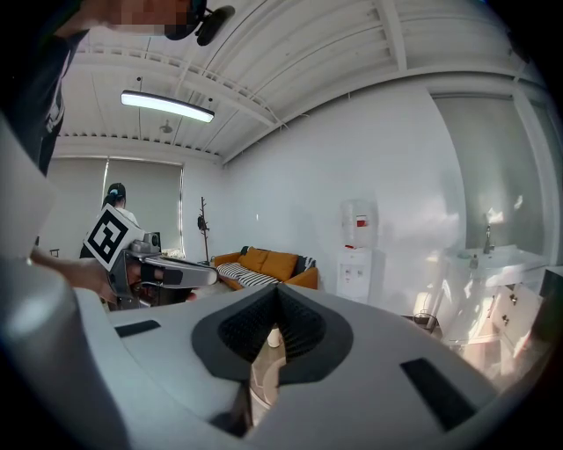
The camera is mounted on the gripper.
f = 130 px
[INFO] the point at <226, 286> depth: 219.4 cm
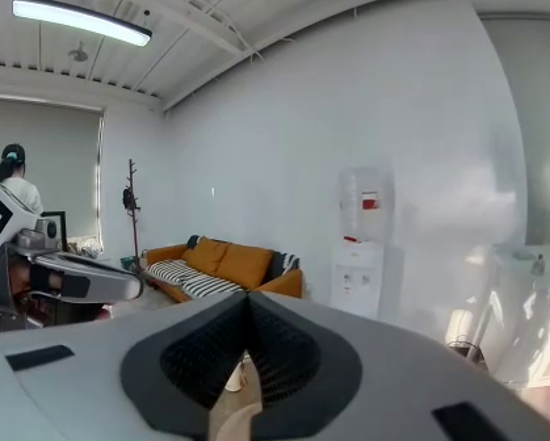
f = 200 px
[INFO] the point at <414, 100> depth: 111.8 cm
